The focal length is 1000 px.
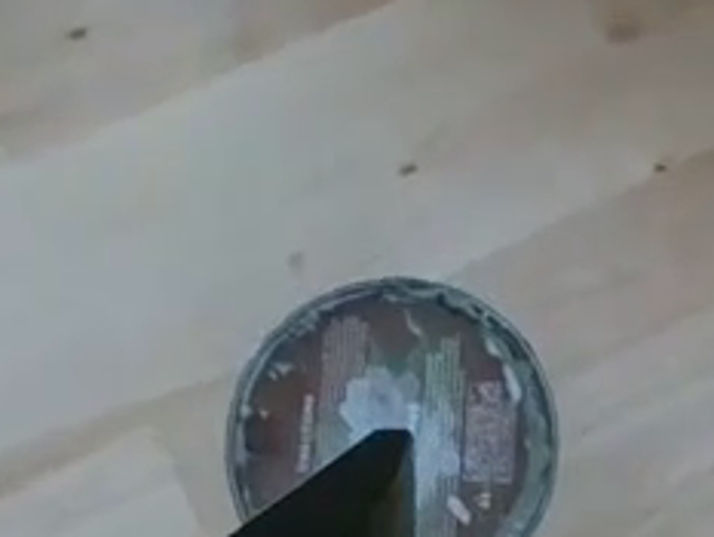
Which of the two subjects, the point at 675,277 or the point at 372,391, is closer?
the point at 372,391

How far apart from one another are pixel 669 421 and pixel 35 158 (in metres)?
0.22

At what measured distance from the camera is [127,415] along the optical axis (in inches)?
12.57

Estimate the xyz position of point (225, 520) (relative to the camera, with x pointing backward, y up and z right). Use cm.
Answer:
(-31.2, -7.8, -4.0)

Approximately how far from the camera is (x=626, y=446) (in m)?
0.31

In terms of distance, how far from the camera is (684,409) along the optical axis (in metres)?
0.31

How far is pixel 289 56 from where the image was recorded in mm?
339

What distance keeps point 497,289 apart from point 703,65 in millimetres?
108

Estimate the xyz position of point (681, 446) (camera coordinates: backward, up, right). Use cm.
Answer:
(-31.0, -5.8, 10.6)

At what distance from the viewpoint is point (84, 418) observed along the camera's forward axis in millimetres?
320

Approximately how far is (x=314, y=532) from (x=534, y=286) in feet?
0.82

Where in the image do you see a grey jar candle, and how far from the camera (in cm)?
[476,424], 23.0 cm

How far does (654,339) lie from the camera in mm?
317

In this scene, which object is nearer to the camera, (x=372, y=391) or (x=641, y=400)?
(x=372, y=391)

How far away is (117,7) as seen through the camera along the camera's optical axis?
34.4 cm

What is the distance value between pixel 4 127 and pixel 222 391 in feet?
0.37

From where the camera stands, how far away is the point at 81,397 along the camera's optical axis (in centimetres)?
32.1

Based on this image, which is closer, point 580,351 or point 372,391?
point 372,391
